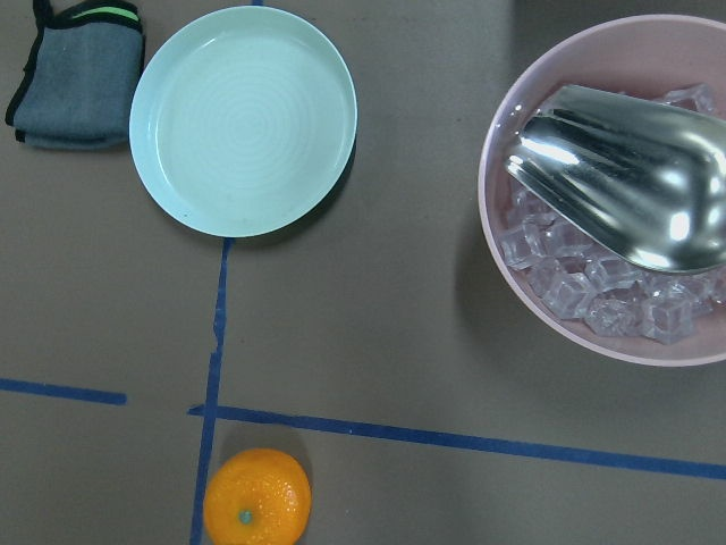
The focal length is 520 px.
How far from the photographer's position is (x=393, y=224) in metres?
0.412

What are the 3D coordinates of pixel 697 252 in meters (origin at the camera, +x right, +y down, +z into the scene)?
(0.186, -0.010, 0.293)

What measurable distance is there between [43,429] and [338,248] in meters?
0.291

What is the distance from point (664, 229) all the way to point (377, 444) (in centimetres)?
24.6

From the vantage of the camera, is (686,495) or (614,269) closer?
(614,269)

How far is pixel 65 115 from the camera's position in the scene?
0.438 m

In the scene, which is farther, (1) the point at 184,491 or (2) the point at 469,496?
(1) the point at 184,491

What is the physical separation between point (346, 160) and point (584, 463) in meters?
0.283

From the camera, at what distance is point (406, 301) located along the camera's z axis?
1.330 ft

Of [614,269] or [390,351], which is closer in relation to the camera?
[614,269]

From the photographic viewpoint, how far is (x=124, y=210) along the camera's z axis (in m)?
0.444

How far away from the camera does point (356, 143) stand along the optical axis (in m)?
0.421

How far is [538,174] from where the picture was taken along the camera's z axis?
33.1 centimetres

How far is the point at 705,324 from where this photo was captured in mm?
320

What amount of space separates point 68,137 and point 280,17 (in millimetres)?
205

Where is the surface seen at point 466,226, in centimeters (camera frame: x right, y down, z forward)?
(7.9, -3.4, 40.4)

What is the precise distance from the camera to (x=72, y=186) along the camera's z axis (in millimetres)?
452
